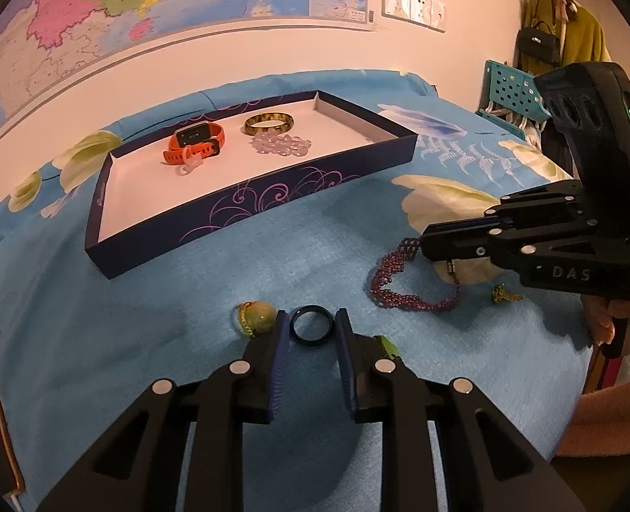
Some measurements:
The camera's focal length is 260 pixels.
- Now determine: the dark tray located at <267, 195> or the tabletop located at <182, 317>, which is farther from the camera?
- the dark tray
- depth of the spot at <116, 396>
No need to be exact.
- approx. 4 inches
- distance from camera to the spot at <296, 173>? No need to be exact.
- approx. 7 inches
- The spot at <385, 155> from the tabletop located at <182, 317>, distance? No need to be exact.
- approx. 8 inches
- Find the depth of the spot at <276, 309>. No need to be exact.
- approx. 5 inches
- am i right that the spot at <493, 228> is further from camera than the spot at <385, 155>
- no
